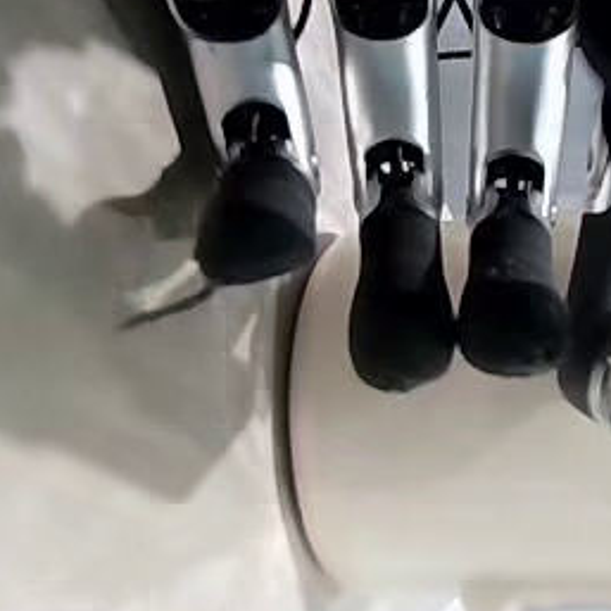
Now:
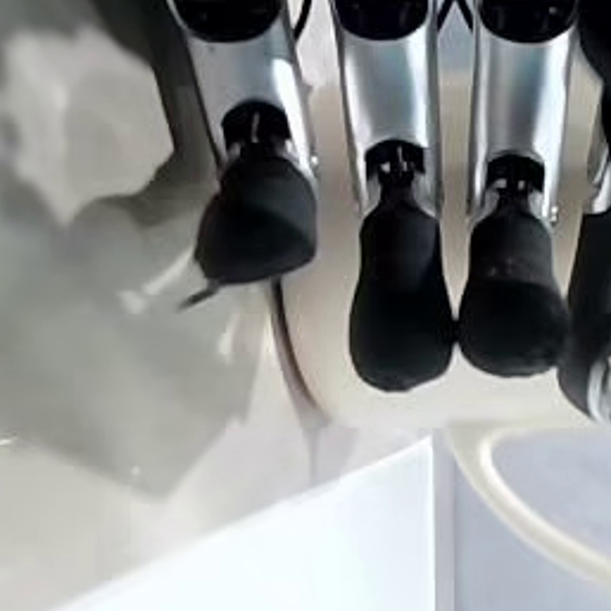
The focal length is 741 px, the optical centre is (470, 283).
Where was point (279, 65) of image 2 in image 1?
on the gripper
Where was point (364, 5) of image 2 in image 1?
on the gripper
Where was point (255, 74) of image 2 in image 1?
on the gripper
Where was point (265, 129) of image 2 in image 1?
on the gripper
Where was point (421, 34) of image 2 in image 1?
on the gripper
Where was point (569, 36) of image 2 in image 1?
on the gripper
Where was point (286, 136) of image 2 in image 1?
on the gripper
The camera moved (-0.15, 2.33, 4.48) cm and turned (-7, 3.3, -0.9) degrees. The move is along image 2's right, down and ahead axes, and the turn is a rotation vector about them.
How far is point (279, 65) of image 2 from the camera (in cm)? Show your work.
In image 1: it moves with the camera, so can't triangulate
Depth ≈ 11.7 cm
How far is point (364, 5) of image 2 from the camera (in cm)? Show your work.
In image 1: it moves with the camera, so can't triangulate
Depth ≈ 11.3 cm
